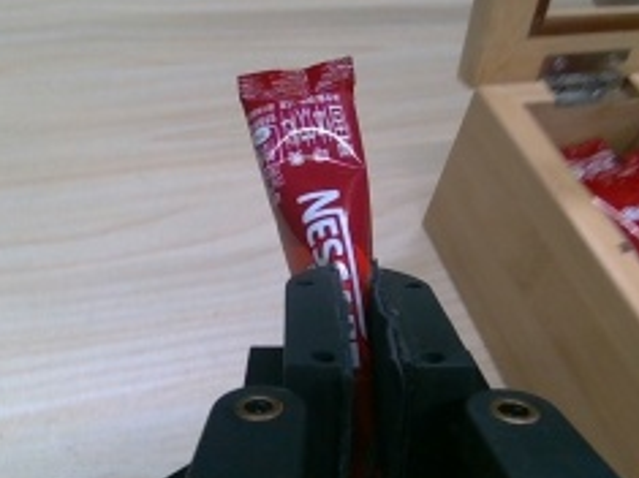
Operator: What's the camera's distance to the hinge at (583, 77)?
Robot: 22 cm
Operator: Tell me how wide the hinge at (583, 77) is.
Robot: 2 cm
